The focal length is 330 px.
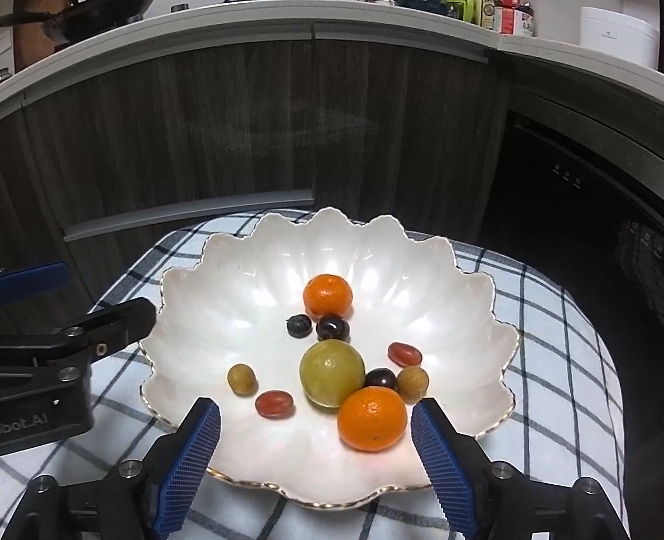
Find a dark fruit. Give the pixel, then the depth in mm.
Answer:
[380, 378], 228 mm

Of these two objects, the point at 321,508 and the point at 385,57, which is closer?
the point at 321,508

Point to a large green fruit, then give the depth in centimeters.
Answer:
(330, 373), 20.9 centimeters

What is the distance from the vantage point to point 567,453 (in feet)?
0.632

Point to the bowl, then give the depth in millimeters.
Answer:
(214, 285), 294 millimeters

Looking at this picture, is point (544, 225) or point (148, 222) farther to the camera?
point (148, 222)

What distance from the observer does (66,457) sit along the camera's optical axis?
172 mm

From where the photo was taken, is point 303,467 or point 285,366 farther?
point 285,366

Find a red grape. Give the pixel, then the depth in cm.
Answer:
(274, 403), 22.0 cm

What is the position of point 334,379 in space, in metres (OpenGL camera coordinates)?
(0.002, -0.071, -0.207)

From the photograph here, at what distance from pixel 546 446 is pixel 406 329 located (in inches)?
6.67

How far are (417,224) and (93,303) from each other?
2.758 feet

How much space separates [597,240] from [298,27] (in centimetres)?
59.9

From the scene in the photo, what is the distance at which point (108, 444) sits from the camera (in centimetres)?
19.2

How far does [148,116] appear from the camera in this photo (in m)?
0.500

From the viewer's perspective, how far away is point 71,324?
9.4 cm

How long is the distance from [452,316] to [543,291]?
17.6 centimetres

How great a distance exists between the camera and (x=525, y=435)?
21.4 centimetres

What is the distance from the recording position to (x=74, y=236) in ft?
1.926

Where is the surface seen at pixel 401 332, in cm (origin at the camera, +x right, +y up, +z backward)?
(6.4, -5.7, -30.0)

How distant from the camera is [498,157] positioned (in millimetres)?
637
